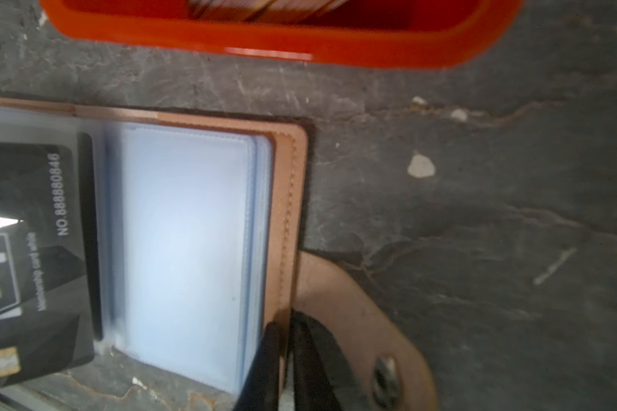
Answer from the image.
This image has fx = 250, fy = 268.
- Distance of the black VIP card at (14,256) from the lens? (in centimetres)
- 8.7 centimeters
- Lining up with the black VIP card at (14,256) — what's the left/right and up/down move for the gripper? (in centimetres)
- 9.3 centimeters left, 3.0 centimeters up
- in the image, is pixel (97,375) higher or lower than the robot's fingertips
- lower
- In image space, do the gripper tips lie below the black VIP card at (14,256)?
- yes
